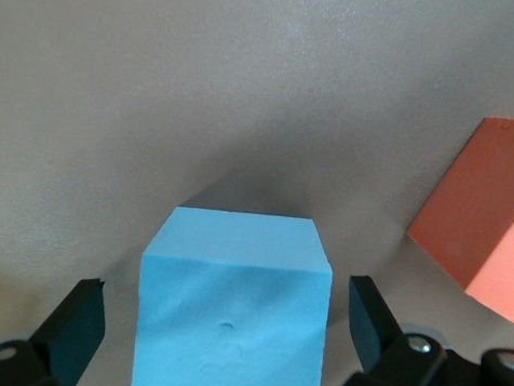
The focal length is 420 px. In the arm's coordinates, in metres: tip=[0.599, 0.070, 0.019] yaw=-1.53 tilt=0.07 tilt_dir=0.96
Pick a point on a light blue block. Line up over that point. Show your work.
Light blue block: at (235, 284)
Spot straight below the gripper: (226, 284)
Offset right in the image ≈ 0.008 m
Offset up in the image ≈ 0.016 m
Image right, in the arm's axes = (cos(yaw), sin(yaw)) = (cos(-1.53), sin(-1.53)) = (0.041, -0.999)
Image up, in the arm's axes = (-sin(yaw), cos(yaw)) = (0.999, 0.041)
Move = offset right * image right + offset up * image up = 0.008 * (0.041, -0.999) + 0.016 * (0.999, 0.041) = (0.016, -0.007) m
New position = tip + move = (0.599, 0.070) + (0.016, -0.007) = (0.615, 0.063) m
Distance to move = sqrt(0.016^2 + (-0.007)^2) = 0.017 m
Already lined up (within 0.02 m)? 0.017 < 0.02, so yes
